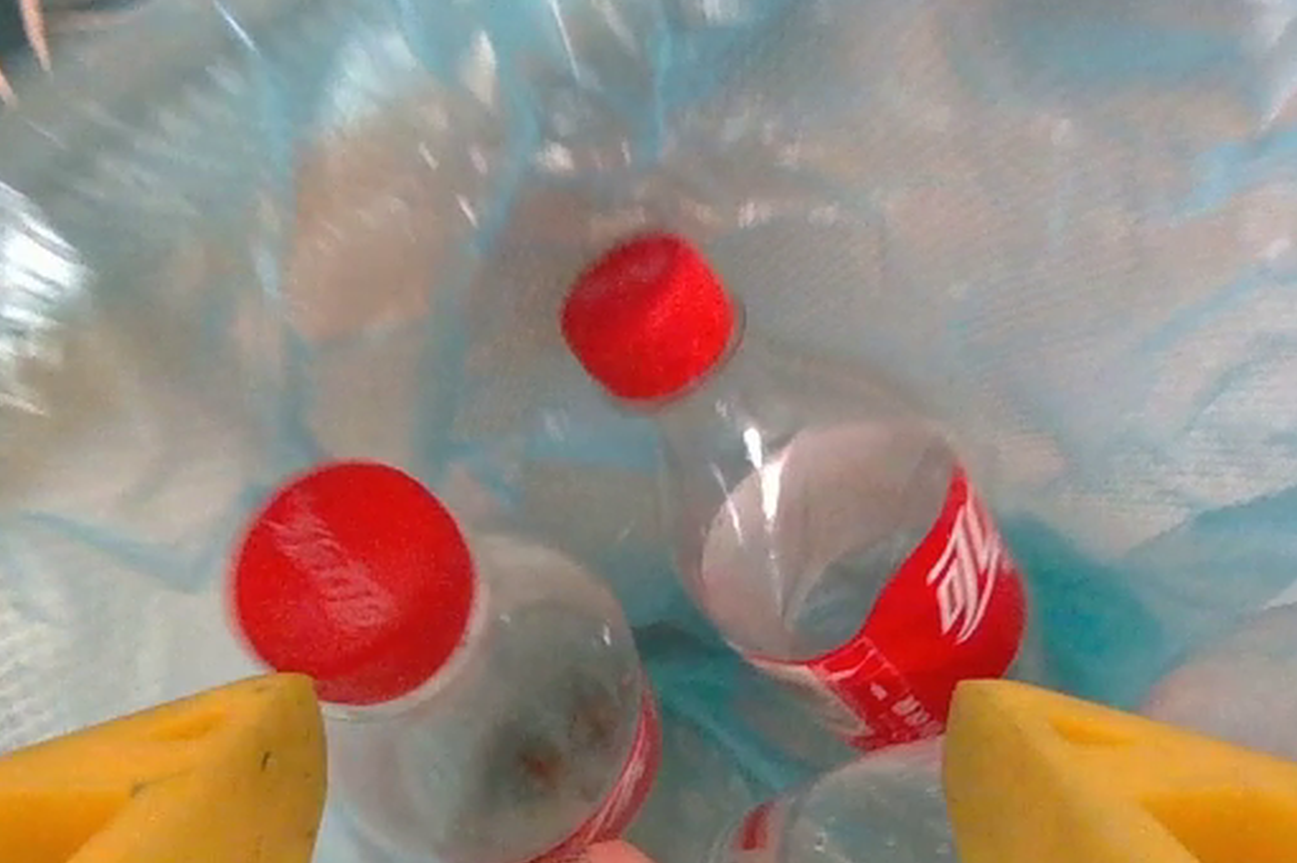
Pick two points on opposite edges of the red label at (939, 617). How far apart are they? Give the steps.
Real size ≈ 5.0 cm
Opposite edges: (855, 716), (1002, 544)
Size in pixels = √((1002 − 855)² + (716 − 544)²) = 226 px
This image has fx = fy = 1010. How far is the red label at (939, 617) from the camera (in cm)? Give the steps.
Distance from the camera = focal length × real size / size in pixels = 1010 × 5.0 / 226 = 22.3 cm
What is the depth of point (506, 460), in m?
0.21
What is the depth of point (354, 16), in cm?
12.6
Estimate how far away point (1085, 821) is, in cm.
6.7
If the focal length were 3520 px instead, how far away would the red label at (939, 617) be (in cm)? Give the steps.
Distance from the camera = focal length × real size / size in pixels = 3520 × 5.0 / 226 = 77.9 cm
